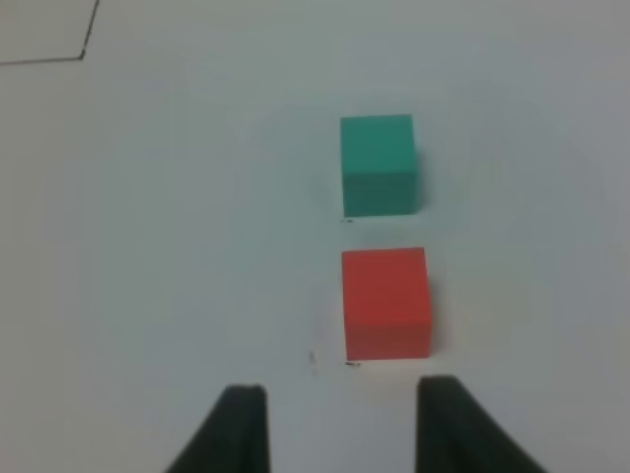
i need the depth for the red cube at 384,303
(in centimetres) Round it. Format: JSON
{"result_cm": 35}
how about the teal cube at 379,165, is it farther than 20 cm from the camera
Format: JSON
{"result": true}
Depth estimate for pixel 126,228, please. (in centimetres) Round it. Format: JSON
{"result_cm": 43}
How far into the scene is pixel 582,317, counting from the camera in centimetres? Round it. Format: JSON
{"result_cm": 39}
What is the depth value of pixel 366,418 in centimetres? Round it. Format: JSON
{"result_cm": 36}
Tell me how far into the scene pixel 443,10 sits, measured from the camera. (in centimetres) Round it. Format: JSON
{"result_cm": 53}
Is pixel 343,104 more distant from the camera than 120 cm? Format: JSON
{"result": false}
the depth at pixel 323,84 in centimetres? Round it. Format: JSON
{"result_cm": 49}
